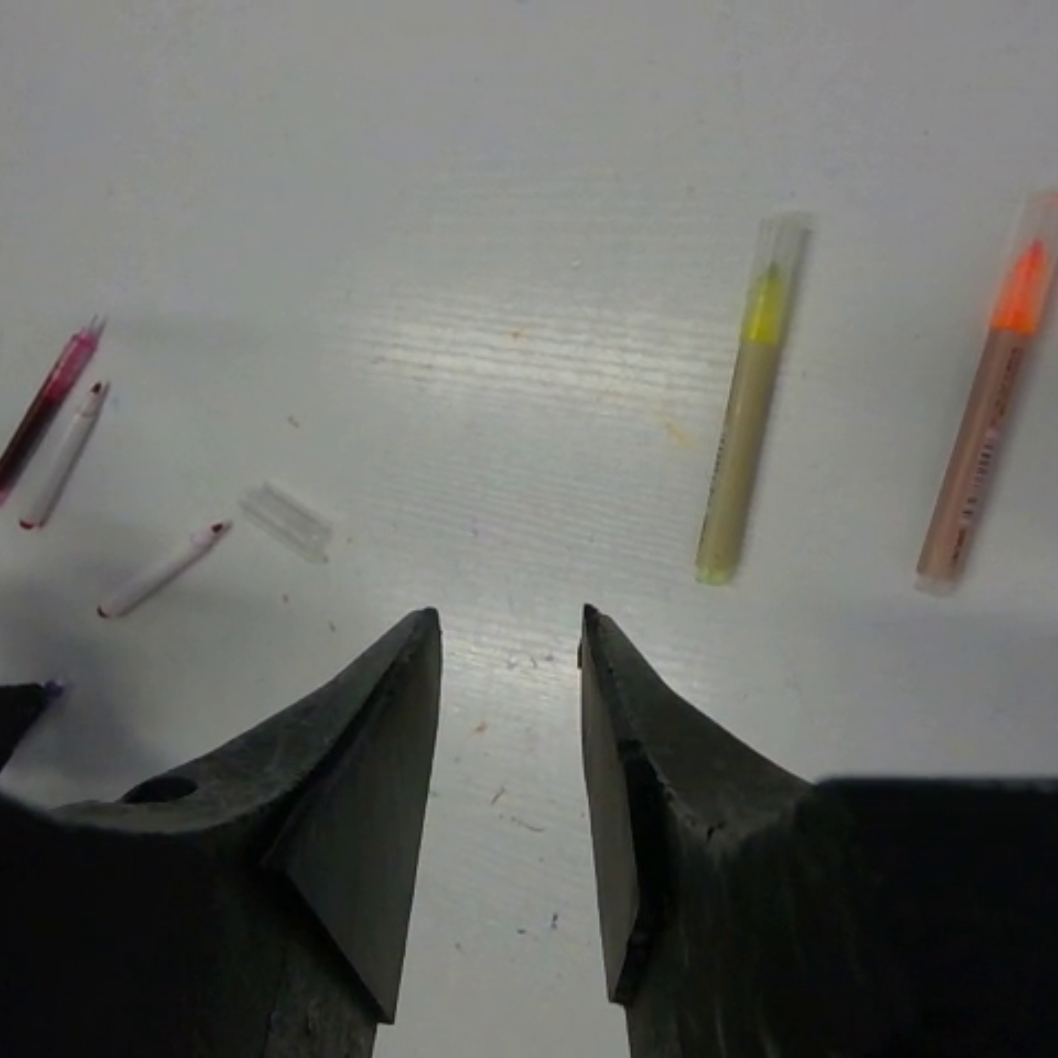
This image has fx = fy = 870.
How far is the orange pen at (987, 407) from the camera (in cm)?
25.3
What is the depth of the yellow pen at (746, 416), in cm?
28.4
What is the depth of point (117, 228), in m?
0.395
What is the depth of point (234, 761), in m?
0.083
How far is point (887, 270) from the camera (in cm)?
26.8
